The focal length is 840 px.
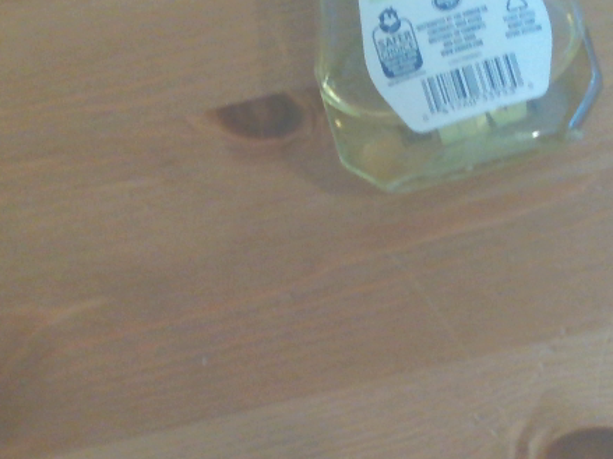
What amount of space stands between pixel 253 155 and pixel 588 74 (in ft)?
0.328

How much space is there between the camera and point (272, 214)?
0.251 m

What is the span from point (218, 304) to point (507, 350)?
0.085m

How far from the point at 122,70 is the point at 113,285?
0.212ft

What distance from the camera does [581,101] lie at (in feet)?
0.767

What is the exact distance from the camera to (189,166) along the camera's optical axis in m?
0.254

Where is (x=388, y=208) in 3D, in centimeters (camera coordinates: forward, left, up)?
(24.8, -2.4, 0.6)

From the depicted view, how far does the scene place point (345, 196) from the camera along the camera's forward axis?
0.819 ft

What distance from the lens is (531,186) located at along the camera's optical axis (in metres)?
0.245

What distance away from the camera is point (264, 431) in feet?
0.816

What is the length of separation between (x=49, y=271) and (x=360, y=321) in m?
0.093

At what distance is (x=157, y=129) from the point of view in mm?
256

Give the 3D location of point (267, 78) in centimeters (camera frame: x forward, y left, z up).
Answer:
(25.4, 1.2, 4.5)

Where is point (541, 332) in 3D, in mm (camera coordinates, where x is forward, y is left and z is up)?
(242, -68, -30)

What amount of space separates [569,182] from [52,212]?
15.3 centimetres

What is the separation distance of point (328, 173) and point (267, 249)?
29 mm

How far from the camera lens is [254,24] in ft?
0.838

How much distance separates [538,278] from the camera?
0.799ft
